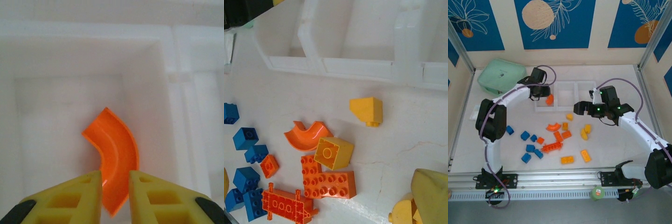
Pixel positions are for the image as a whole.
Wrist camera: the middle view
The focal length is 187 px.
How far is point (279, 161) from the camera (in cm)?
34.1
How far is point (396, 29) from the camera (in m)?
0.161
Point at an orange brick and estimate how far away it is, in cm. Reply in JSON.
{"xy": [330, 184], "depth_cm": 25.2}
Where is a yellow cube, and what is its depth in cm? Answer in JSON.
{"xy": [333, 153], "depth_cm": 23.1}
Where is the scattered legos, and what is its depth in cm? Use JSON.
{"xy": [320, 195], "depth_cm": 26.7}
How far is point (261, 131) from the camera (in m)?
0.383
